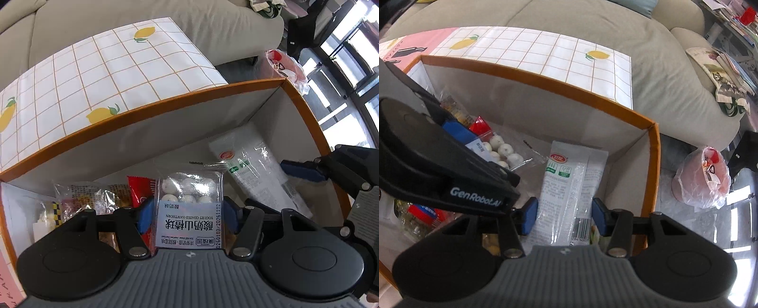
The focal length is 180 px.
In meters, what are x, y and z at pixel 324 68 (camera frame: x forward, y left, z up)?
(1.206, -1.340, 0.899)

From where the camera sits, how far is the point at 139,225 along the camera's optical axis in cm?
9.3

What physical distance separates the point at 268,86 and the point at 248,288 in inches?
6.70

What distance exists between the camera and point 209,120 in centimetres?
17.9

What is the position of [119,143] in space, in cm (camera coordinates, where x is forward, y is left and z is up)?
(13.4, 5.8, 1.3)

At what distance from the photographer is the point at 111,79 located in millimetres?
239

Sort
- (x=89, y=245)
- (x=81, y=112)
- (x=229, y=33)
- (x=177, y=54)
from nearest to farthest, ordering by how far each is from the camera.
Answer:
(x=89, y=245), (x=81, y=112), (x=177, y=54), (x=229, y=33)

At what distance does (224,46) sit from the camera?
527 millimetres

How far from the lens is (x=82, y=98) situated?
219 mm

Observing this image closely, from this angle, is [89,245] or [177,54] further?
[177,54]

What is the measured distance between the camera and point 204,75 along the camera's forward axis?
0.27m

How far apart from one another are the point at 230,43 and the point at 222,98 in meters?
0.54

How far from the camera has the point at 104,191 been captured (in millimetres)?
145

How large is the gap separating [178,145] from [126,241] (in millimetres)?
153

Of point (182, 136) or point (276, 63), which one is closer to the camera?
point (182, 136)

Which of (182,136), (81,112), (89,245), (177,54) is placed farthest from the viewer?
(177,54)

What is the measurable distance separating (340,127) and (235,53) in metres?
1.41

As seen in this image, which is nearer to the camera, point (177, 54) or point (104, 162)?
point (104, 162)

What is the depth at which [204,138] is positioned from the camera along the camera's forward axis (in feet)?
0.74

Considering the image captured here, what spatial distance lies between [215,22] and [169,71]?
1.173ft

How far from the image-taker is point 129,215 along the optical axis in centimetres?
9.0

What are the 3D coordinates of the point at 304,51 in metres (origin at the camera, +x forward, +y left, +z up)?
(1.270, -1.163, 1.094)

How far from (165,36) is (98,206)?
33.3 centimetres
